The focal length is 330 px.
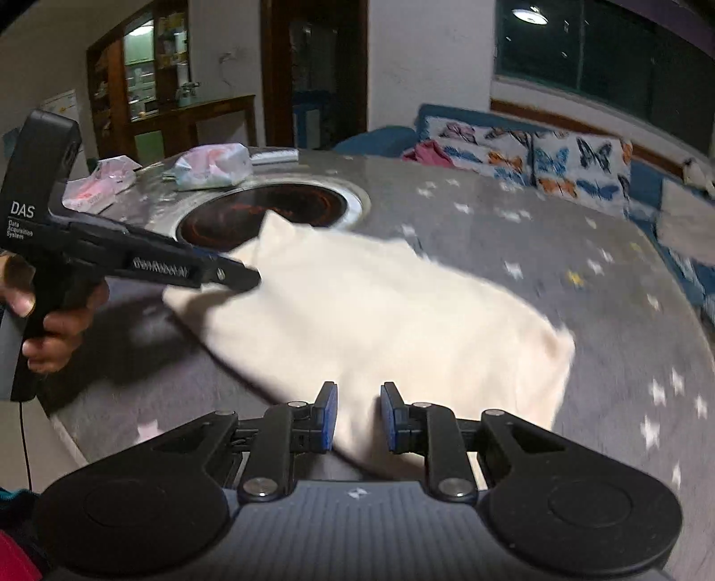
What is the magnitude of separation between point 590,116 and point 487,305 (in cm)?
246.6

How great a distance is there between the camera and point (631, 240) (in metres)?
0.402

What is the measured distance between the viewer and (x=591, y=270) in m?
0.318

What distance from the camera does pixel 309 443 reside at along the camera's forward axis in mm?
91

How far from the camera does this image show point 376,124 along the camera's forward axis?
76.10 inches

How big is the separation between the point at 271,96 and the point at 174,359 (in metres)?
2.521

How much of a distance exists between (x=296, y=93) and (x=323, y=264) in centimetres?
315.1

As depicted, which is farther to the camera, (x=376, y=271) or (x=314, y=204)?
(x=314, y=204)

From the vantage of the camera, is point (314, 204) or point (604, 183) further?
point (604, 183)

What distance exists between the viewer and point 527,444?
7.3 centimetres

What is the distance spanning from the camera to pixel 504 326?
0.681 ft

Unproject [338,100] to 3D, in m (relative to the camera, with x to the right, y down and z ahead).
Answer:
(-0.237, -2.486, 3.400)

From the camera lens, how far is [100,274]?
127mm

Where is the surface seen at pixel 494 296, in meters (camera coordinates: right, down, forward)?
(0.100, -0.009, 0.229)

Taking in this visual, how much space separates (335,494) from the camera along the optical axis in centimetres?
5.4

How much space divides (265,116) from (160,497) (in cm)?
269.5

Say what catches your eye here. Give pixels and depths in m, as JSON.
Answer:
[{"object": "garment", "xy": [380, 313], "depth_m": 0.217}]

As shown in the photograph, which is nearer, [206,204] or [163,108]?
[206,204]
